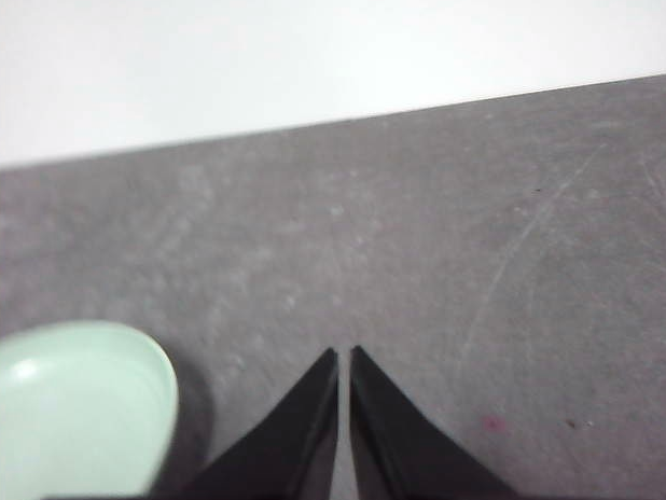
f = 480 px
Is the surface at (49,175) farther from the camera than the green plate at (74,411)?
=> yes
How far away from the viewer does the surface at (574,288) sit (inches)? Roughly is fine.
=> 13 inches
Which of these is closer to the viewer: the surface at (83,308) or the surface at (377,343)?
=> the surface at (377,343)
